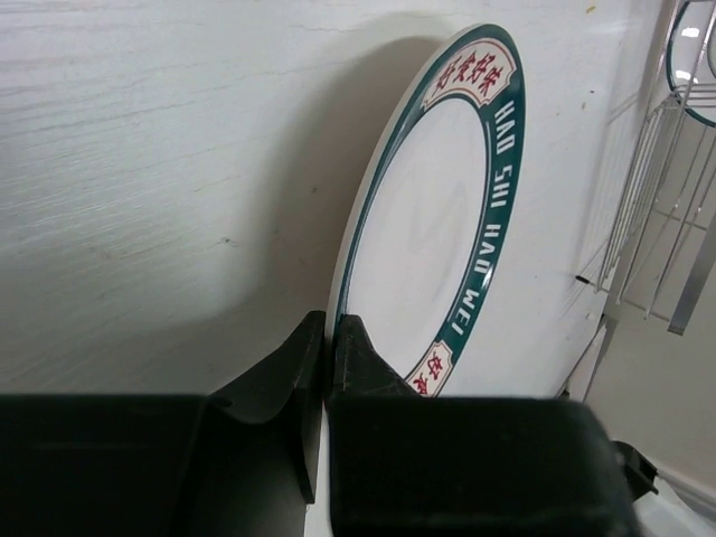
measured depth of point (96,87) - 9 centimetres
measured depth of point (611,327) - 91 centimetres
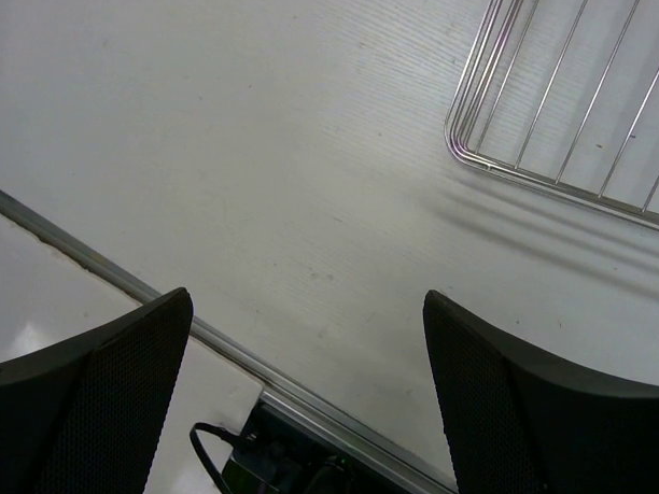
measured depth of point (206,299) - 42 centimetres
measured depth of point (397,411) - 38 centimetres
